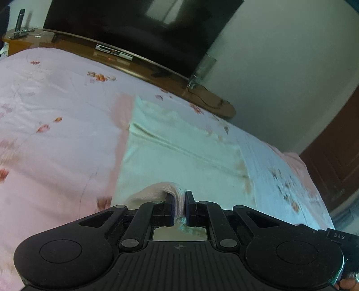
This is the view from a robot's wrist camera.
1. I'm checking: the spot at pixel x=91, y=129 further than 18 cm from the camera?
yes
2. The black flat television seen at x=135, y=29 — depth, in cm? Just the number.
76.9
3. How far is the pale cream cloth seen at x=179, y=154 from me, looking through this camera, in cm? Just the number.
39.7
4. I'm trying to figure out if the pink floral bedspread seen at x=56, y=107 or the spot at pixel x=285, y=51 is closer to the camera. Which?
pink floral bedspread seen at x=56, y=107
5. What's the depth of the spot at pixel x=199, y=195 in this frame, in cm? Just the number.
33.8
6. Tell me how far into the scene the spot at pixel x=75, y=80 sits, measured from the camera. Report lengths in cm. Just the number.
37.4
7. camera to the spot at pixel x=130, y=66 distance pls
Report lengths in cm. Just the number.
89.1
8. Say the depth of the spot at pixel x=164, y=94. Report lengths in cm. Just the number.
61.2
